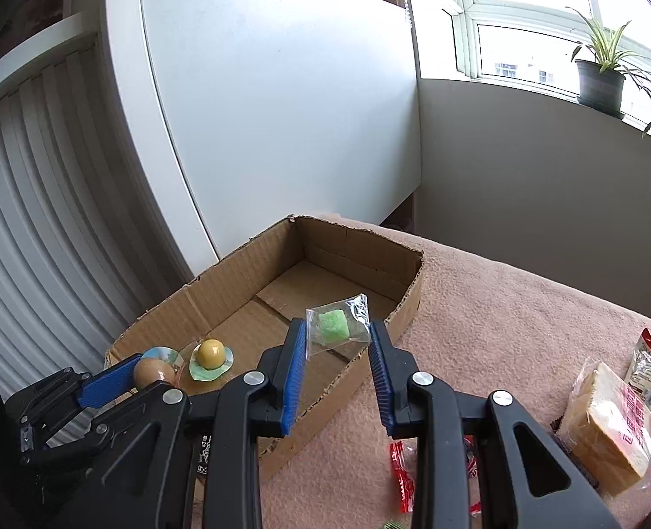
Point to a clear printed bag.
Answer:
(614, 424)

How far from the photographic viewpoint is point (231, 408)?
0.212 feet

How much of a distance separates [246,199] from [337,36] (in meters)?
0.31

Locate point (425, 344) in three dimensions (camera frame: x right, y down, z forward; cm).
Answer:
(8.7, 7.1, 21.8)

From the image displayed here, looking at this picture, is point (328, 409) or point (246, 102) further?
point (246, 102)

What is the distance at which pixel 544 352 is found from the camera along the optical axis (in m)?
0.17

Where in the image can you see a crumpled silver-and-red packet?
(646, 360)

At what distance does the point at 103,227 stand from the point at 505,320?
498 millimetres

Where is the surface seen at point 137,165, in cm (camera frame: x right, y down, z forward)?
(-18.0, -9.2, 19.9)

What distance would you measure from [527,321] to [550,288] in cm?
6.3

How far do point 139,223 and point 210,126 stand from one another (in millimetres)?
186

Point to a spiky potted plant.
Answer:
[601, 73]

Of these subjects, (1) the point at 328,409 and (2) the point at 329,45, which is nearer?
(1) the point at 328,409

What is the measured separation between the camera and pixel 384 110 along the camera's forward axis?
48.9 cm

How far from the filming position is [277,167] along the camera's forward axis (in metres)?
0.34

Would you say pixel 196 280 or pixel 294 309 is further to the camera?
pixel 294 309

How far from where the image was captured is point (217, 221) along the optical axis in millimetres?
297

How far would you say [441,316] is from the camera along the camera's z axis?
0.24 metres

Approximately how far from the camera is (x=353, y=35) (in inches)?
13.62

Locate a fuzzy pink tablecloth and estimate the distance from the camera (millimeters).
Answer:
[530,314], 209 millimeters

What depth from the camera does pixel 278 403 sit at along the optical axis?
7.3cm
